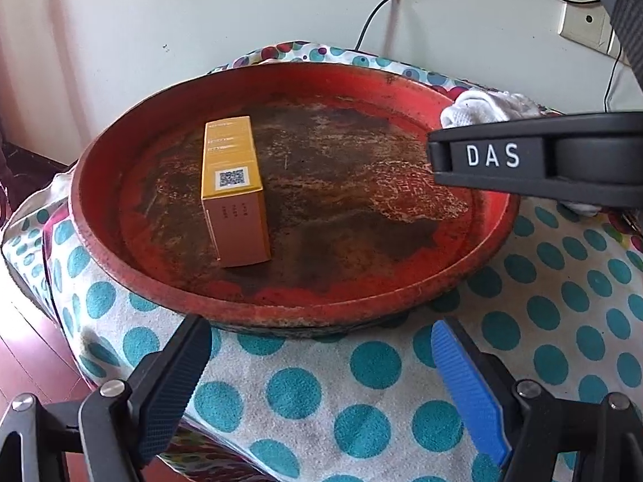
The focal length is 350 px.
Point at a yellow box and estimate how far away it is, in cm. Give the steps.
Location: (234, 206)
Edges: (201, 197), (262, 187)
Size in the image = √((262 - 201)² + (197 - 187)²) = 62 px
Actual size ≈ 3.0 cm
Distance from the camera = focal length × actual size / size in the image = 350 × 3.0 / 62 = 16.9 cm
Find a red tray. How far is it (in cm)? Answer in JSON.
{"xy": [368, 238], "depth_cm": 20.9}
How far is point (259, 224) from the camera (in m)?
0.172
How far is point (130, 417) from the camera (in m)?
0.062
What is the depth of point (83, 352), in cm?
18.2
